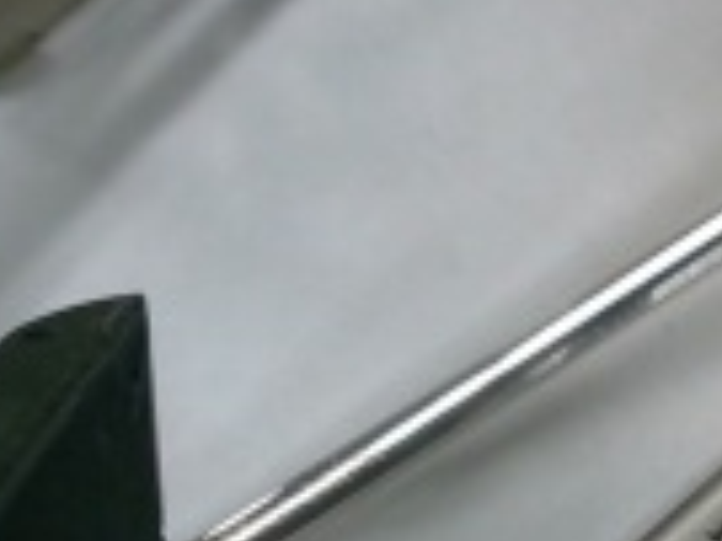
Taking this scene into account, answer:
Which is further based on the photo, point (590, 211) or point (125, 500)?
point (590, 211)

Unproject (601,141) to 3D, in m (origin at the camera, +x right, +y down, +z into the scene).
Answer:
(0.038, -0.020, 0.181)

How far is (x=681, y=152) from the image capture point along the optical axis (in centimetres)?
18.0

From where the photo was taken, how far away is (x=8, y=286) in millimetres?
174

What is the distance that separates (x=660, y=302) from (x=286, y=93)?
67mm

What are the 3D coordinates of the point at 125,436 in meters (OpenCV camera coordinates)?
(-0.019, 0.013, 0.094)

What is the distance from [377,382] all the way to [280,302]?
19mm

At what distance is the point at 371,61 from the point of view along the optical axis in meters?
0.189

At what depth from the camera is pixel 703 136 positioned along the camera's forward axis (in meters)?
0.181

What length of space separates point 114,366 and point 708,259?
107 mm

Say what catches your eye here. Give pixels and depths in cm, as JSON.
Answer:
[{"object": "thin steel rod", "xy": [580, 329], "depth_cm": 16.8}]

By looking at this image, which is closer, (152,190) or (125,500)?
(125,500)

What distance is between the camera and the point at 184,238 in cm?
17.6

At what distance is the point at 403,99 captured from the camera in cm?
18.6

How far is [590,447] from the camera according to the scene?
0.524 ft

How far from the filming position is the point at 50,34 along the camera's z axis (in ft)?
0.629

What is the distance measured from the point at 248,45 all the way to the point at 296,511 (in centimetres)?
7.7
